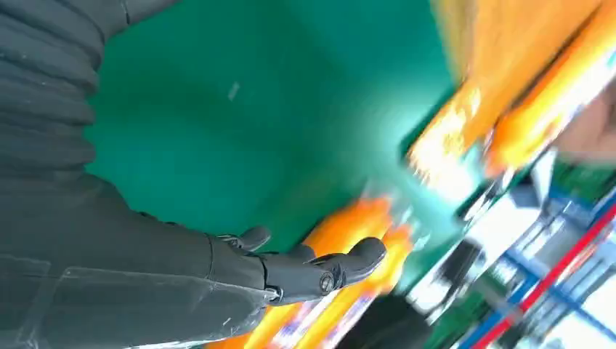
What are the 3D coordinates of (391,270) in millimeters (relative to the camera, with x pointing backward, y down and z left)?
(-427, 127, -113)

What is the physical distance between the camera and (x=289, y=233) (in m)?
0.355

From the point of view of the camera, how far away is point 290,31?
22.1 centimetres

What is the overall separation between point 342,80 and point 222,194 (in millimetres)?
143

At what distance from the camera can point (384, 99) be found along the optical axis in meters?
0.316

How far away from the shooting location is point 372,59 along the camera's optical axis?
0.278m

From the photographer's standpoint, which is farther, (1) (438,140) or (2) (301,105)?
(1) (438,140)

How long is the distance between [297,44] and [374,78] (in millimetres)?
93

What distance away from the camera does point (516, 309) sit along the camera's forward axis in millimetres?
2134

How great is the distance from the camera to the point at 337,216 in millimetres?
372

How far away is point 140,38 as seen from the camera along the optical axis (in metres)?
0.174

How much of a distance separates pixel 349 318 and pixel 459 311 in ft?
7.885

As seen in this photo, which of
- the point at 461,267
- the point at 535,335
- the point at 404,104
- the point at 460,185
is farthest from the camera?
the point at 535,335

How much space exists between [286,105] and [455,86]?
23.4cm

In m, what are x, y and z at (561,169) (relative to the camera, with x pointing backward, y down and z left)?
(-2.382, -0.054, -1.941)

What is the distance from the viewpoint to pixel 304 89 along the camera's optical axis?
255mm

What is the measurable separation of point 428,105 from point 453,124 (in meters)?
0.067

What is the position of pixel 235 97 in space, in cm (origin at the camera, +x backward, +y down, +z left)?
(-22.6, -5.7, 5.2)

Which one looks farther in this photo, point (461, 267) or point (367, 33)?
point (461, 267)

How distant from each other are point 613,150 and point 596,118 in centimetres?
8.8

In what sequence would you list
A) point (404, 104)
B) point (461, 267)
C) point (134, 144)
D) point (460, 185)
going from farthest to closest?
1. point (461, 267)
2. point (460, 185)
3. point (404, 104)
4. point (134, 144)

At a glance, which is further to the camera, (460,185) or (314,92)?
(460,185)

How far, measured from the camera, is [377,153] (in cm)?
36.0
